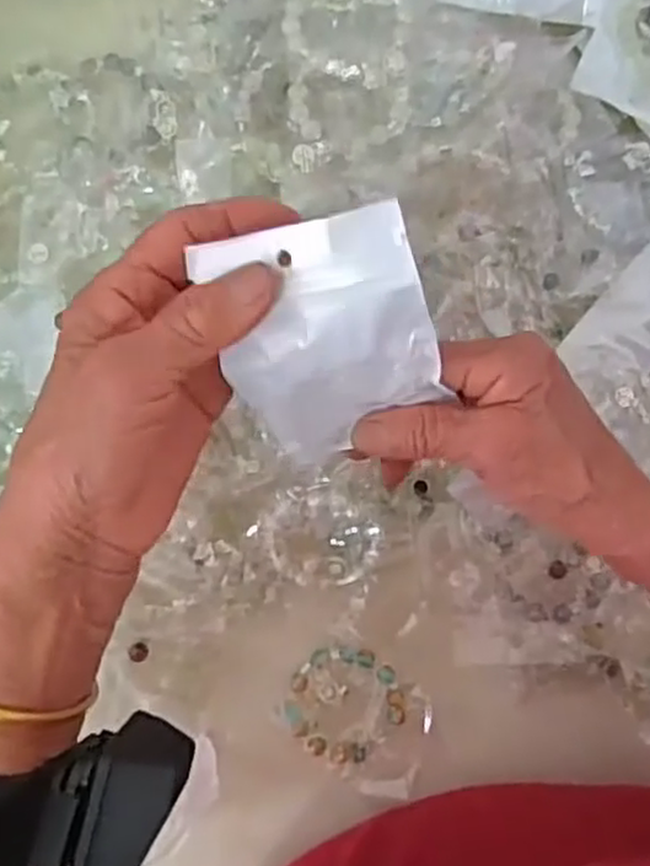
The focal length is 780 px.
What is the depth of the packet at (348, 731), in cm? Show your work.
Opposite edges: (293, 675), (417, 769)
True size: about 8.2 cm
Size in the image = sqrt((417 - 293)^2 + (769 - 675)^2) = 156 px
Distance = focal length * true size / size in the image = 780 * 8.2 / 156 = 41.0 cm
